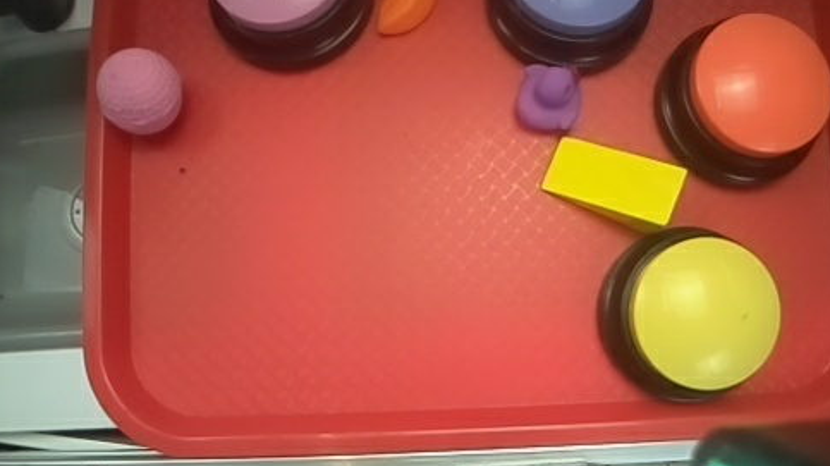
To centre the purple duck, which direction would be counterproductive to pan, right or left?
Left.
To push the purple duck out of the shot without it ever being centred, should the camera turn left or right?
Left.
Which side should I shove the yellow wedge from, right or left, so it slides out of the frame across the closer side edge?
Left.
